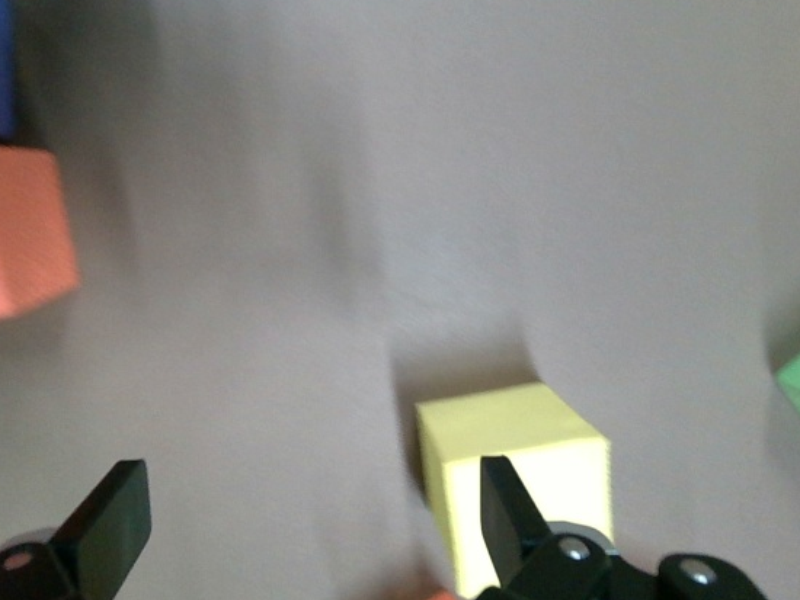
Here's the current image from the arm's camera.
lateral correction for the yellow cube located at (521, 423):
right
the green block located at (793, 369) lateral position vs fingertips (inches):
right 9.2
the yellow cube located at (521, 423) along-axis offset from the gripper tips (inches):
2.9
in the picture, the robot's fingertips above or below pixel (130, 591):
above
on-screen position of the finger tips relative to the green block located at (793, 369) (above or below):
below
